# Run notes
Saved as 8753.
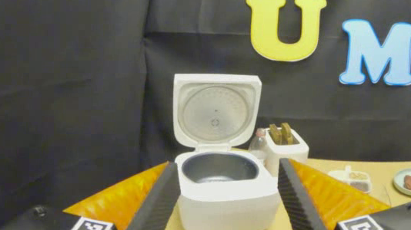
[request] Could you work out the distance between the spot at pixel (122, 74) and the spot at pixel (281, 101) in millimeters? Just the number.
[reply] 757
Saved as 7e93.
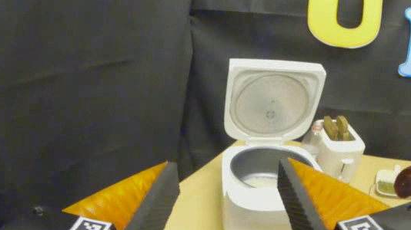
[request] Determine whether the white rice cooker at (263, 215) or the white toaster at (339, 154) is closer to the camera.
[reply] white rice cooker
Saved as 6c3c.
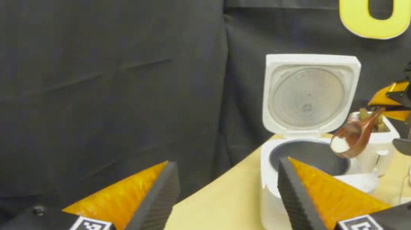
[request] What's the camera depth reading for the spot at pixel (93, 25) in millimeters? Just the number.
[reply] 668
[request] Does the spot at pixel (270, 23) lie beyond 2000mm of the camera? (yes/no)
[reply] No.
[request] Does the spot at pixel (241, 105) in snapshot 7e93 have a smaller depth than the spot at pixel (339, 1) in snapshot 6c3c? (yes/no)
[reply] Yes.
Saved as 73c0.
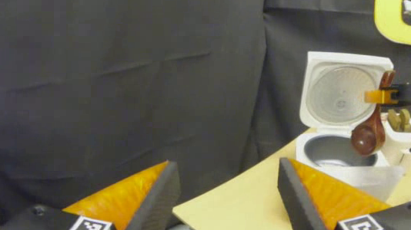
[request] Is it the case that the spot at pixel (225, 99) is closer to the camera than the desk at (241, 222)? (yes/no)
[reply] No.
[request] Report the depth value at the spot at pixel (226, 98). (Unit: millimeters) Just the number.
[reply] 1120
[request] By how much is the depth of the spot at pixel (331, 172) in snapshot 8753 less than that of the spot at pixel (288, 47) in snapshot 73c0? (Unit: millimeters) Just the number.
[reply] 263
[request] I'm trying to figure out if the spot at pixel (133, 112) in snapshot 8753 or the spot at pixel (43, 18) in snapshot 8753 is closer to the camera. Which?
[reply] spot at pixel (43, 18) in snapshot 8753
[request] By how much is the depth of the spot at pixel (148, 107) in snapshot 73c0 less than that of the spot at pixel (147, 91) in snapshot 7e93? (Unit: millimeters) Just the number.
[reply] 132
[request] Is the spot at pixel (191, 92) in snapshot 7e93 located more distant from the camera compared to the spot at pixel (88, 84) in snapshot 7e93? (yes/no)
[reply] Yes.
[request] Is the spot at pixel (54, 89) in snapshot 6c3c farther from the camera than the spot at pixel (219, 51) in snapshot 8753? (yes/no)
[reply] No.
